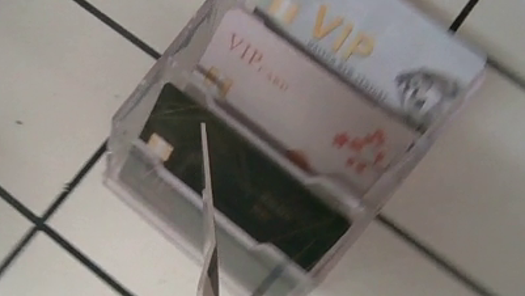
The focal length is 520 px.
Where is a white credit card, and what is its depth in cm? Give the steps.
Location: (329, 129)
Edge pixels: (209, 43), (385, 169)
Span in pixels = sqrt((385 - 209)**2 + (169 - 43)**2) = 216 px
Physical span ~ 8.5 cm
Distance from the camera = focal length * physical span / span in pixels = 520 * 8.5 / 216 = 20.5 cm
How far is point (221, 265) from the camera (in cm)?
23.0
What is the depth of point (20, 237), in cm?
24.1
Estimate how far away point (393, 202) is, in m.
0.243
